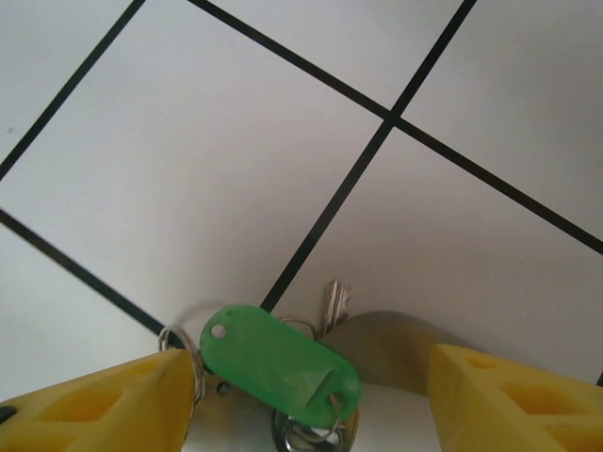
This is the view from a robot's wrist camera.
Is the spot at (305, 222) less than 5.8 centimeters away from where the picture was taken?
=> no
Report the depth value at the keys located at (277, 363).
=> approx. 10.2 centimeters
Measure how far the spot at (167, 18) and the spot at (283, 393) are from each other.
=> approx. 13.1 centimeters
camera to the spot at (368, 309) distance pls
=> approx. 11.7 centimeters
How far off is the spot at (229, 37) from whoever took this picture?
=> approx. 13.1 centimeters
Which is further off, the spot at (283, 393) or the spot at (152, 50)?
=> the spot at (152, 50)
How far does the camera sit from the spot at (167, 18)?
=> approx. 13.2 centimeters
